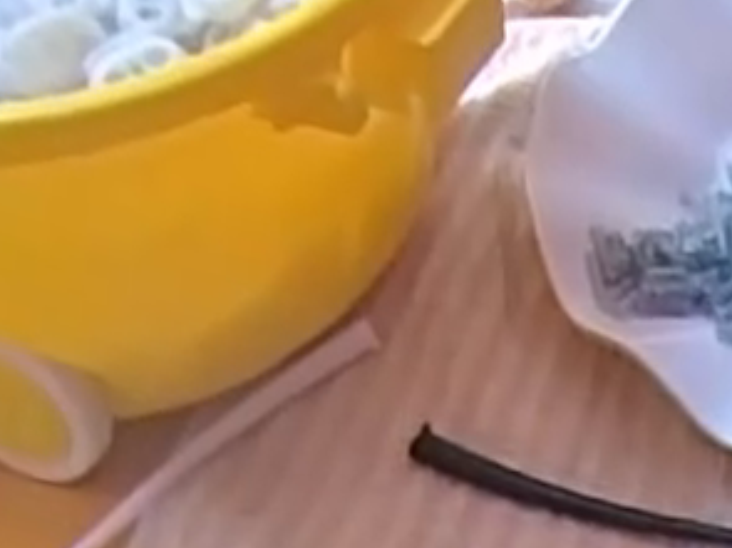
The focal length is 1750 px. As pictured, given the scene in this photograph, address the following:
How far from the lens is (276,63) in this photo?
0.313 metres

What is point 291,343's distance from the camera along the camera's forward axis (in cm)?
37.4

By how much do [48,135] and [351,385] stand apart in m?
0.110

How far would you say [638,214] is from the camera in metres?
0.405

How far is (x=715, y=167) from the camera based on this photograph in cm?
42.3

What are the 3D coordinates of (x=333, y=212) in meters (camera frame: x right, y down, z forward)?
(-0.006, -0.012, 0.348)

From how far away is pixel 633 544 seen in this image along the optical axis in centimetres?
35.0

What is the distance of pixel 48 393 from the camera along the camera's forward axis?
0.361m

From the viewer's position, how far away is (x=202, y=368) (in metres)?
0.365

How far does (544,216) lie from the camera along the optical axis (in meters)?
0.389

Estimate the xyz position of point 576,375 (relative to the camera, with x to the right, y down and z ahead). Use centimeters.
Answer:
(4.6, 2.2, 38.4)

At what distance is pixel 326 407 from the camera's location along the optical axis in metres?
0.387

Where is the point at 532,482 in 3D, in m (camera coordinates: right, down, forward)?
(0.034, 0.043, 0.362)
